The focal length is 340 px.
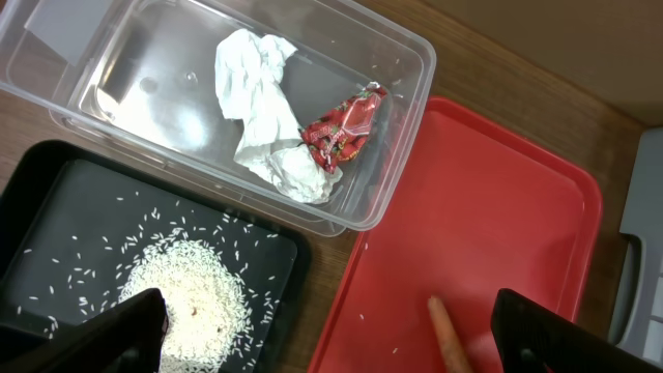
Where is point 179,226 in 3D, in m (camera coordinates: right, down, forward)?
(-0.155, 0.040, 0.340)

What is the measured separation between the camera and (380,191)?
11.39 inches

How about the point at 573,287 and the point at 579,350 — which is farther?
the point at 573,287

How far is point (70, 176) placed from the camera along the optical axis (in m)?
0.32

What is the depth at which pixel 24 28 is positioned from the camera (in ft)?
0.82

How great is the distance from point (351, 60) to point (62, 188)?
0.32 meters

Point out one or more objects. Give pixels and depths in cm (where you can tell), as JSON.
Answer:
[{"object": "crumpled white tissue", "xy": [259, 104], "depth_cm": 32.7}, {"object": "red-and-clear wrapper", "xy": [342, 131]}, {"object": "clear tub", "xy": [394, 177]}]

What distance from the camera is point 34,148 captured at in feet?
0.94

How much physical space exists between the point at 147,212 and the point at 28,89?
0.449 ft

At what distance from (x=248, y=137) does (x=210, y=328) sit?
0.638 ft

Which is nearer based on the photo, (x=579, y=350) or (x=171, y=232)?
(x=579, y=350)

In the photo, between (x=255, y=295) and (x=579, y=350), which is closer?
(x=579, y=350)

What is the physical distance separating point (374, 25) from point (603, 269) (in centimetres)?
44.1

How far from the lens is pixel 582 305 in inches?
17.15

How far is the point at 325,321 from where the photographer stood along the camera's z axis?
14.33 inches

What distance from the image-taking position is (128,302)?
3.21 inches

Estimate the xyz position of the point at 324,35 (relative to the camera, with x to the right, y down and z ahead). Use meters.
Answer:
(-0.008, -0.164, 0.362)

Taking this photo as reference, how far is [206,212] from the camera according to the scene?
34.6 centimetres
